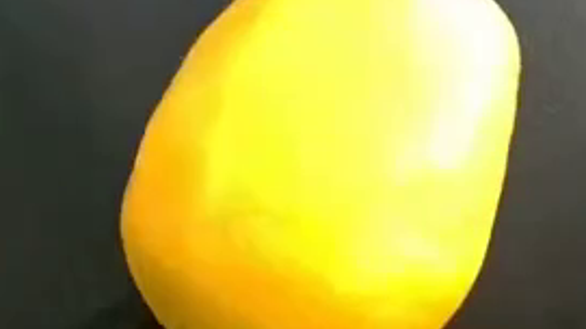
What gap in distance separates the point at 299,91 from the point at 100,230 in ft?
0.21

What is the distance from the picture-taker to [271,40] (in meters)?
0.09

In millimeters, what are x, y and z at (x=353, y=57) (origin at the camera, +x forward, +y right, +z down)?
(85, 7, -13)

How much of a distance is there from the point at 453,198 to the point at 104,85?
89 mm

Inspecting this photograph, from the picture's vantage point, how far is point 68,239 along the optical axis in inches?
5.18

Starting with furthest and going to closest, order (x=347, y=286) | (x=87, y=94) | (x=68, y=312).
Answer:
(x=87, y=94) > (x=68, y=312) > (x=347, y=286)

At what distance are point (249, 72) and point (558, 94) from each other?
8.8 centimetres

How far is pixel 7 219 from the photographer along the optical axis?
0.13 meters

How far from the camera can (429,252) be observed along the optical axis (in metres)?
0.08

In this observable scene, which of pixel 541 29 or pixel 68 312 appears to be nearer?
pixel 68 312

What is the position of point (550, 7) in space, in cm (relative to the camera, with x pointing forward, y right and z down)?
(15.7, 5.8, -3.5)

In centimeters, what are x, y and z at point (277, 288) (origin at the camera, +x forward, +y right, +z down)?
(7.6, -0.2, 1.4)

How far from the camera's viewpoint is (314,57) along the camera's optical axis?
0.279 feet

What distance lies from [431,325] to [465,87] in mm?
29

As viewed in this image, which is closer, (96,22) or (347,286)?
(347,286)

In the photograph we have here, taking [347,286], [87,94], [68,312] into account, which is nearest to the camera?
[347,286]

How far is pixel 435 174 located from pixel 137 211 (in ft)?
0.12

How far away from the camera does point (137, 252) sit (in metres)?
0.09

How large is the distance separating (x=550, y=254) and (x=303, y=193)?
7.4cm

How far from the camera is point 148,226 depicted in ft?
0.27

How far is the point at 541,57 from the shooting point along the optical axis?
15.1 centimetres

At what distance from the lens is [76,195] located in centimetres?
13.5

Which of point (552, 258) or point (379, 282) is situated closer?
point (379, 282)
